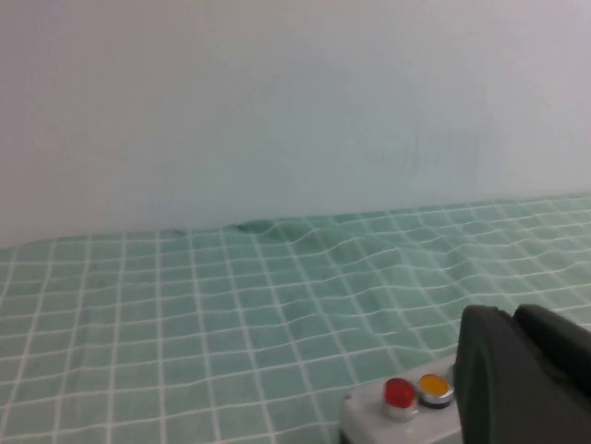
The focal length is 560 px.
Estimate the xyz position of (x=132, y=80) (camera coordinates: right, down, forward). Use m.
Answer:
(-0.216, -0.192, 0.740)

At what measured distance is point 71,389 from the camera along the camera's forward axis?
59.9cm

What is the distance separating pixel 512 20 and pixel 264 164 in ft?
1.363

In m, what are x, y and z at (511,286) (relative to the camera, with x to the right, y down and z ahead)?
(0.277, 0.076, 0.734)

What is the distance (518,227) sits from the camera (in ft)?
2.892

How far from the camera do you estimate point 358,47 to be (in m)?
0.788

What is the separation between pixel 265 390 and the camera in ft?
1.909

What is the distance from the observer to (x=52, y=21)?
686mm

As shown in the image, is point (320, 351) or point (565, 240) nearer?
point (320, 351)

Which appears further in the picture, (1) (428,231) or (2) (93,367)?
(1) (428,231)

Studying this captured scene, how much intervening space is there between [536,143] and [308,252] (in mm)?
424

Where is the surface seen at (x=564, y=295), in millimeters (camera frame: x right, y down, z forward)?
(333, 85, 707)

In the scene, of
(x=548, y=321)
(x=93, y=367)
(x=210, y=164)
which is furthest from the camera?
(x=210, y=164)

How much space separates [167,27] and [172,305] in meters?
0.355

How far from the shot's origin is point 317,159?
853mm

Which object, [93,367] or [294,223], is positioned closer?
[93,367]

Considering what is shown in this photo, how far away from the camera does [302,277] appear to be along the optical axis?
77.9 cm

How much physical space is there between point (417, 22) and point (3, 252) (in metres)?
0.679

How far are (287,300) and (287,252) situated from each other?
0.126m

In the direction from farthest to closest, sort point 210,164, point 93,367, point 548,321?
point 210,164 > point 93,367 > point 548,321

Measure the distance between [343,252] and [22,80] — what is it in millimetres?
482

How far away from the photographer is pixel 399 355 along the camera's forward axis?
24.35 inches

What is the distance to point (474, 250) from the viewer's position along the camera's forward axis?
2.697 feet
